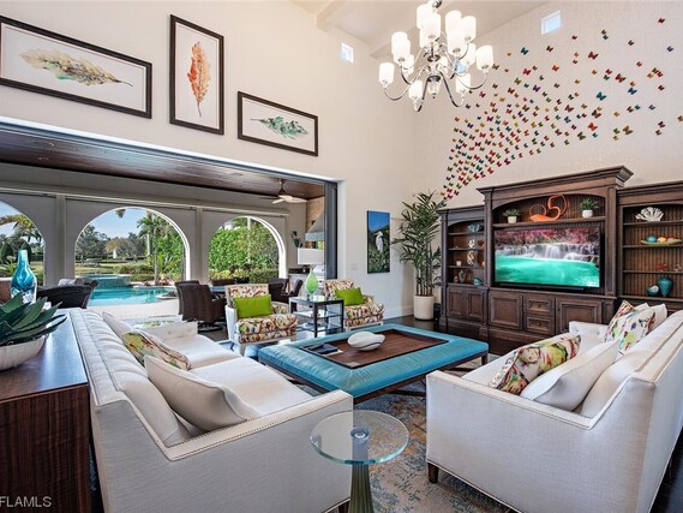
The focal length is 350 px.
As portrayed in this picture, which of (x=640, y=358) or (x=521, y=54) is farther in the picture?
(x=521, y=54)

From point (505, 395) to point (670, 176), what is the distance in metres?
4.61

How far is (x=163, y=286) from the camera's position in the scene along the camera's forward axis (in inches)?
382

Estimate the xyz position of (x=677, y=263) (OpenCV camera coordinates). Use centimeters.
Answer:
(418, 9, 411)

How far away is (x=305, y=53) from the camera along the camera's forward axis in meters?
5.72

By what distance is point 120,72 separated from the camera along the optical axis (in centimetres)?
408

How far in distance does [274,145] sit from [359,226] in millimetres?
2097

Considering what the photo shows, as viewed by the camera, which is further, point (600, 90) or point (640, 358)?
point (600, 90)

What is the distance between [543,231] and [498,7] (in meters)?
3.73

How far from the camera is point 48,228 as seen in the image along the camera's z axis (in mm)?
7323

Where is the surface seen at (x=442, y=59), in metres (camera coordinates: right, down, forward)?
(1.02, -1.98, 3.44)

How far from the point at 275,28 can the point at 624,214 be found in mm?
5674

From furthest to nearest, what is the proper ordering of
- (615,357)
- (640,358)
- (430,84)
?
(430,84) > (615,357) > (640,358)

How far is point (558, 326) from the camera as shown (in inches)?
183

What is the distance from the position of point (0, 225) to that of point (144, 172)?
281 centimetres

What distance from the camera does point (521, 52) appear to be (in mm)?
5634

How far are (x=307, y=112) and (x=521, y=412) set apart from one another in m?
5.42

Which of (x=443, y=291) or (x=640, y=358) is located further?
(x=443, y=291)

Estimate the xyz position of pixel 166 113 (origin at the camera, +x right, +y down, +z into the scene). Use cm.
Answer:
(-217, -178, 442)

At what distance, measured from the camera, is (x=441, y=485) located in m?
1.86

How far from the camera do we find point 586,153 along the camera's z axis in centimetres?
495

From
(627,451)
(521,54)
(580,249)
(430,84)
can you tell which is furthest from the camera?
(521,54)

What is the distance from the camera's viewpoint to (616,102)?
466 centimetres
